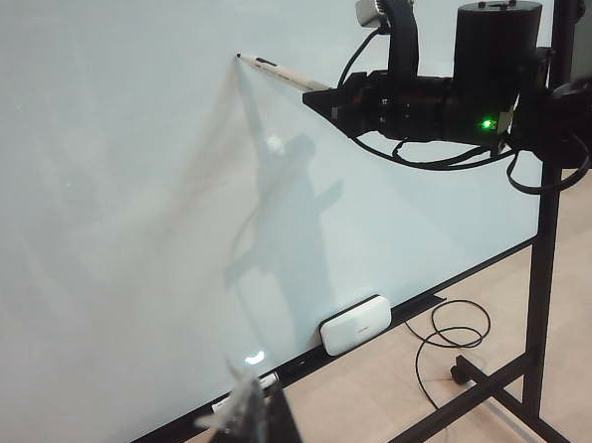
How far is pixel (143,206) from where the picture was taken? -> 551 mm
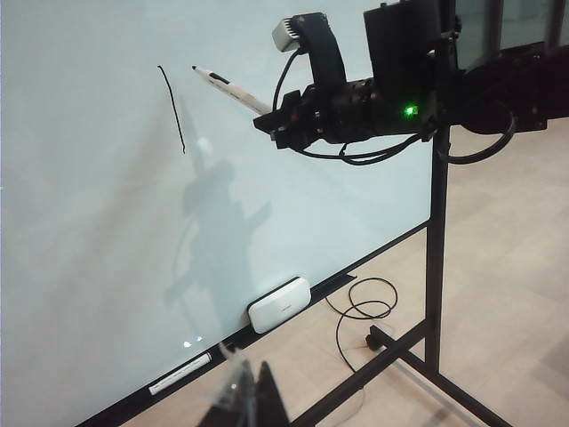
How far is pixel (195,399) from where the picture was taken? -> 1458 mm
